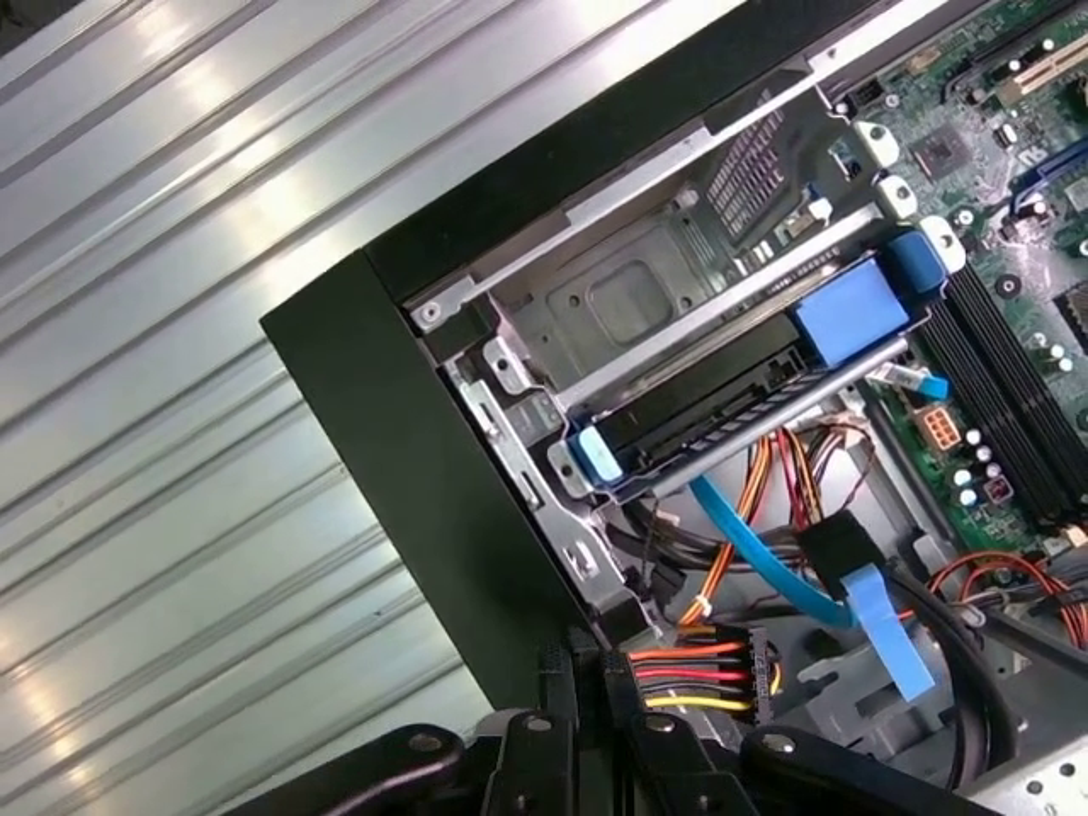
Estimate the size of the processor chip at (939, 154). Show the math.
Physical size ≈ 2.3 cm
Endpoints: (922, 166), (962, 140)
Size in pixels = √((962 - 922)² + (166 - 140)²) = 48 px
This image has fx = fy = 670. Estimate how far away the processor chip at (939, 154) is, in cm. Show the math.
Distance from the camera = focal length · physical size / size in pixels = 670 · 2.3 / 48 = 32.1 cm
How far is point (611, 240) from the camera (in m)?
0.35
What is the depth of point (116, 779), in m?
0.38
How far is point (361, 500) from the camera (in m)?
0.36
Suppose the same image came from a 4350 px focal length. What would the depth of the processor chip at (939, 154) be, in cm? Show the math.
Distance from the camera = focal length · physical size / size in pixels = 4350 · 2.3 / 48 = 208.4 cm
